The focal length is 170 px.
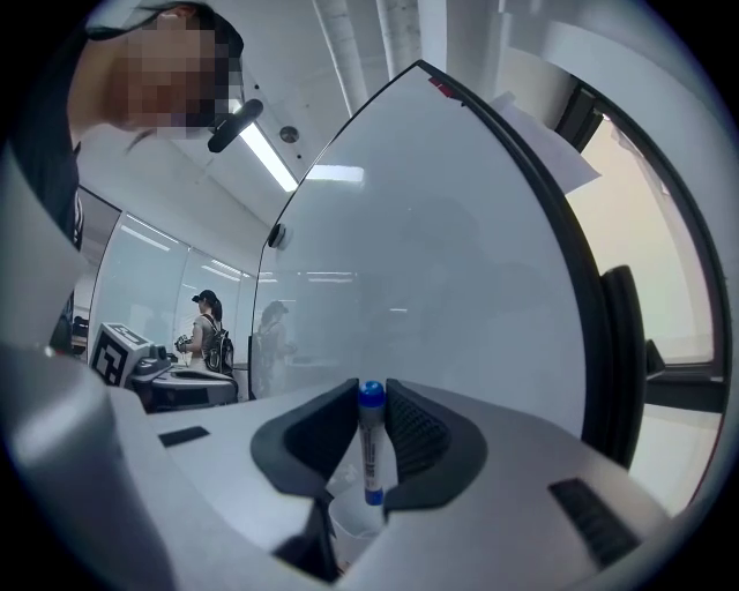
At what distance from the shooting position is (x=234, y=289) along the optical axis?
2.60 meters

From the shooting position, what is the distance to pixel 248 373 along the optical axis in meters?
0.85

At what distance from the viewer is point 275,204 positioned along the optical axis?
2.69m

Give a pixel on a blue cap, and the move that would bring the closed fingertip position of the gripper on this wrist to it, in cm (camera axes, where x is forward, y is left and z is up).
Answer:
[371,395], offset (-1.1, -0.7, -0.8)

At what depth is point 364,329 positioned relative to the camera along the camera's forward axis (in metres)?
0.21

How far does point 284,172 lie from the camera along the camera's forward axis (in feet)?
5.16

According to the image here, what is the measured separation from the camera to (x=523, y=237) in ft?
0.33

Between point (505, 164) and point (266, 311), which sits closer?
point (505, 164)

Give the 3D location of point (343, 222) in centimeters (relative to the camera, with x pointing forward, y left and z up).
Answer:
(28.9, 5.0, 12.6)

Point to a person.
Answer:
[208,335]

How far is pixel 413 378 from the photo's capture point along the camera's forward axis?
152 millimetres

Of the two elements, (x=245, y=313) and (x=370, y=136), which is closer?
(x=370, y=136)

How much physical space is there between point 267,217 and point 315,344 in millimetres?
3685

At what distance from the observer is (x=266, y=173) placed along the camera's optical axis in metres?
2.04

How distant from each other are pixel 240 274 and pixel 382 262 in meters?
3.48

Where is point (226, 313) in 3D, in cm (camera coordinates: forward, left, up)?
(243.6, 245.7, -32.8)

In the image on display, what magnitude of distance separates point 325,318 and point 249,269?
3476mm

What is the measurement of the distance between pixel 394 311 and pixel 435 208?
11.5 centimetres

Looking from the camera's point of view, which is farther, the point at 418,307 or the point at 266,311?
the point at 266,311
